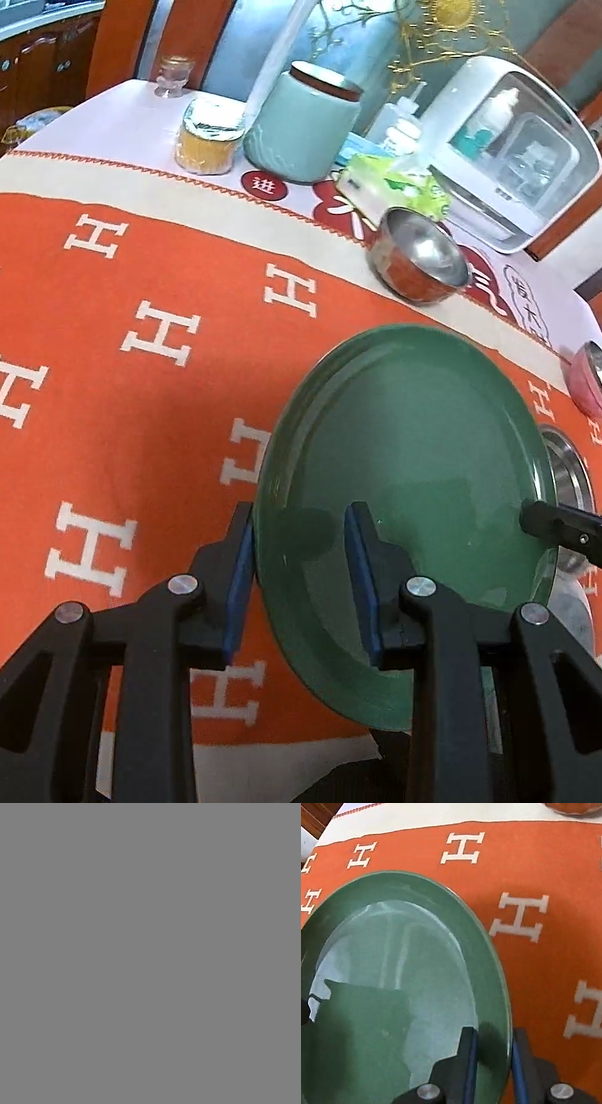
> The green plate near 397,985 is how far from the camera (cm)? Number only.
15.5
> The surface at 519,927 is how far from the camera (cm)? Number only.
24.6
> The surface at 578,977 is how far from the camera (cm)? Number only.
20.8
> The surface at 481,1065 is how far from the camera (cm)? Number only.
12.3
